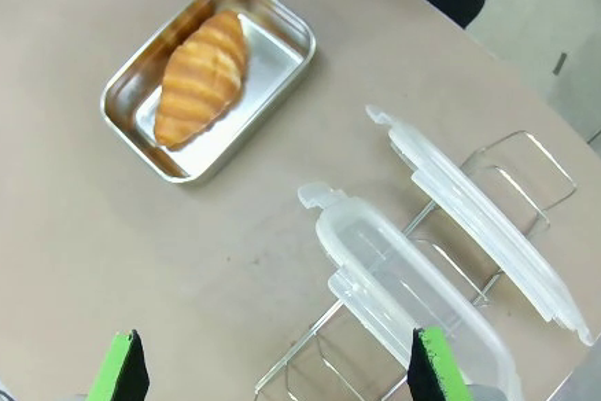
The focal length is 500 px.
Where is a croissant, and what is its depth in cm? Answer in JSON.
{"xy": [205, 76], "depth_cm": 44.0}
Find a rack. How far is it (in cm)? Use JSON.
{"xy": [482, 161], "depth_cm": 42.5}
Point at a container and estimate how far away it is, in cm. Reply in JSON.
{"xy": [280, 39], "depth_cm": 47.2}
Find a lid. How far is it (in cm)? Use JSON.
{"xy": [439, 176], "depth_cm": 28.2}
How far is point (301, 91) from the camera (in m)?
0.467
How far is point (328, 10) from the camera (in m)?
0.475
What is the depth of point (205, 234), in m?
0.459
